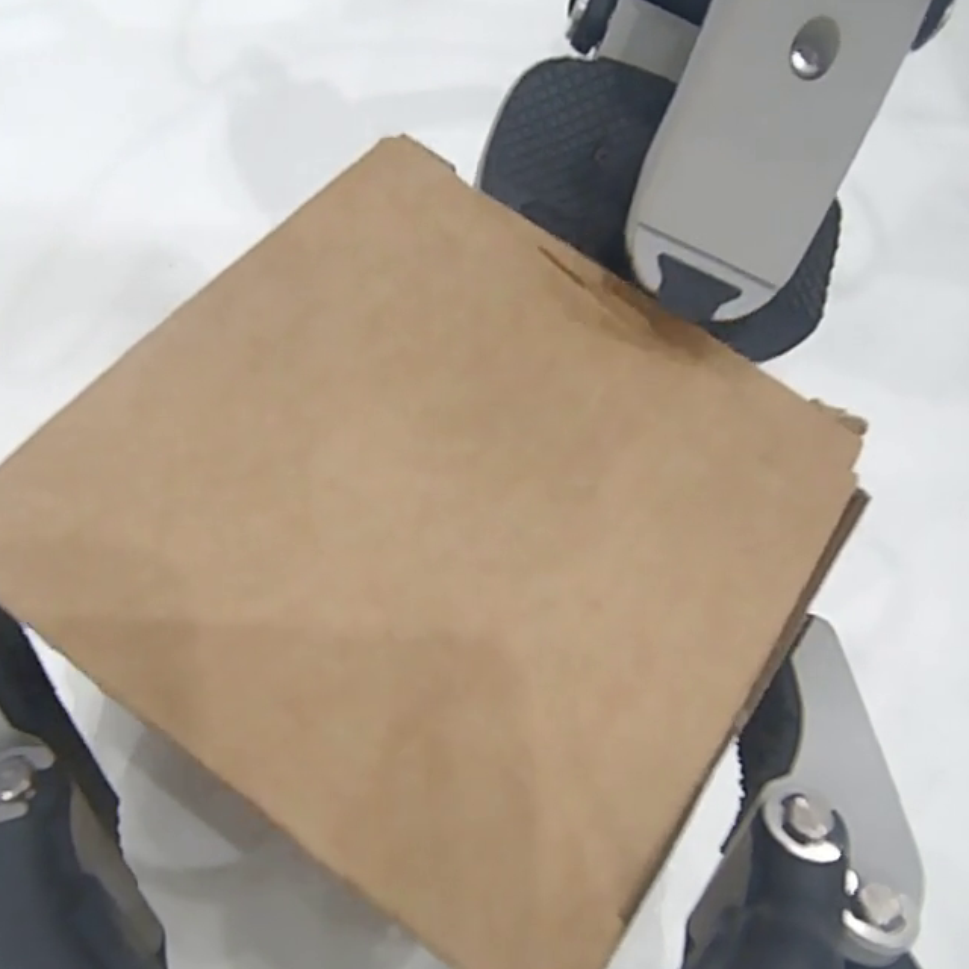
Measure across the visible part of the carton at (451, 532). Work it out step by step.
Real size ~ 8.7 cm
Edges: (174, 312), (723, 748)
Size in the image = sqrt((723 - 174)**2 + (748 - 312)**2) = 701 px
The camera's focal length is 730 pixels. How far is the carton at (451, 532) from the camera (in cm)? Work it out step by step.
Distance from the camera = focal length * real size / size in the image = 730 * 8.7 / 701 = 9.1 cm
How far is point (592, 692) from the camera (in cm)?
8.8
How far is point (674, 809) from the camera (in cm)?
8.5
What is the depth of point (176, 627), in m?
0.080
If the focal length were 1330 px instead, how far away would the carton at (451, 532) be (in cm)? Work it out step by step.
Distance from the camera = focal length * real size / size in the image = 1330 * 8.7 / 701 = 16.5 cm
